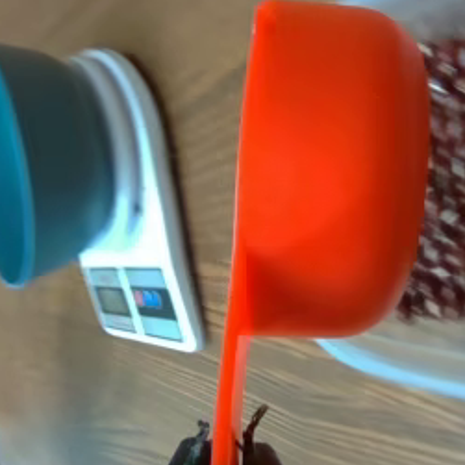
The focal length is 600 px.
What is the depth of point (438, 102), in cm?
19.3
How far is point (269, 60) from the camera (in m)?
0.094
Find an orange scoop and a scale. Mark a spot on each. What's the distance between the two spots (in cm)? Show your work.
Orange scoop: at (334, 152), depth ≈ 9.2 cm
Scale: at (138, 273), depth ≈ 44.0 cm
Difference in the image plane ≈ 9.5 cm
Depth difference = 44.0 − 9.2 = 34.8 cm
Total distance = √(difference in the image plane² + depth difference²) = √(9.5² + 34.8²) = 36.1 cm
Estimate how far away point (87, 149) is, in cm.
37.1
